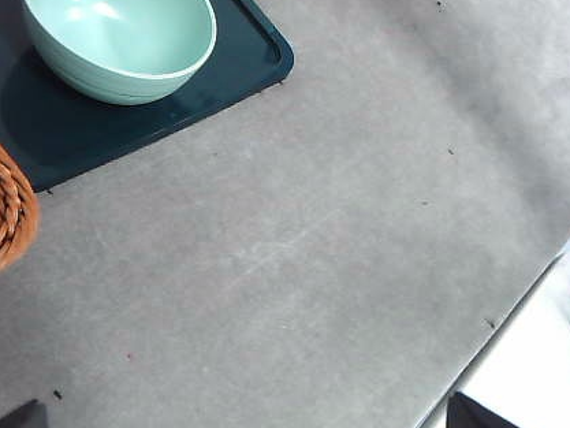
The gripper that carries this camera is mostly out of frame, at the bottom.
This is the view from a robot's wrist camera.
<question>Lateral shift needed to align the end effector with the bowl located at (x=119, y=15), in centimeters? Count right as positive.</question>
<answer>-9.3</answer>
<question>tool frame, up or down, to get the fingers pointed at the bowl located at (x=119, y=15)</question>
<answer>up</answer>
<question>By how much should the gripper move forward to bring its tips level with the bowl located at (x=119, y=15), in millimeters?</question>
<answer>368</answer>
